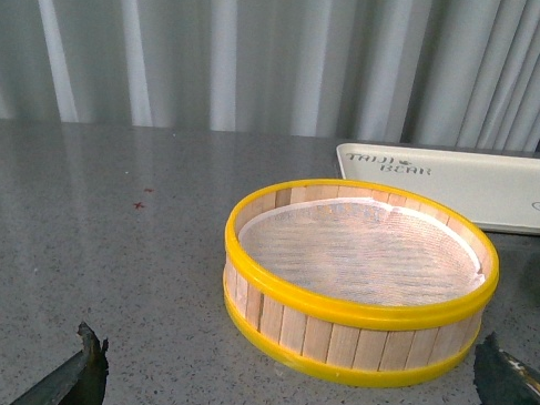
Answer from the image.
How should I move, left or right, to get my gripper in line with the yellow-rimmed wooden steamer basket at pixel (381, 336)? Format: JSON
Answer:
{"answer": "right"}
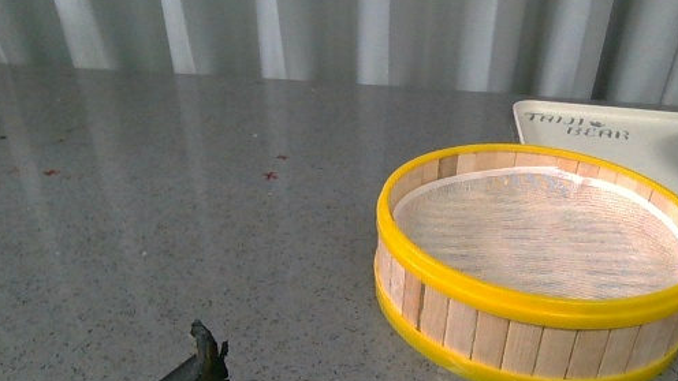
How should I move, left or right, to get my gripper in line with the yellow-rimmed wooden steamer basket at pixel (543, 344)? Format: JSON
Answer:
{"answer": "right"}
